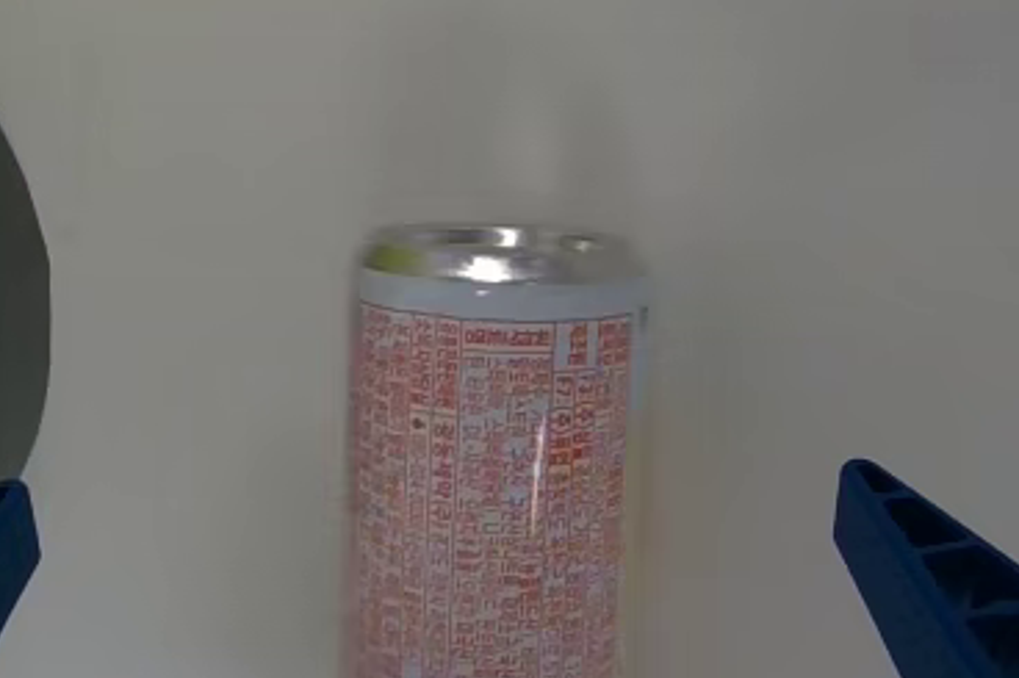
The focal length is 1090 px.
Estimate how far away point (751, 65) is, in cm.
19.4
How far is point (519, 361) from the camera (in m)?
0.167
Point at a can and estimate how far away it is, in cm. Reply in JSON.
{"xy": [491, 460], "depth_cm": 16.8}
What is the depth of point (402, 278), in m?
0.173
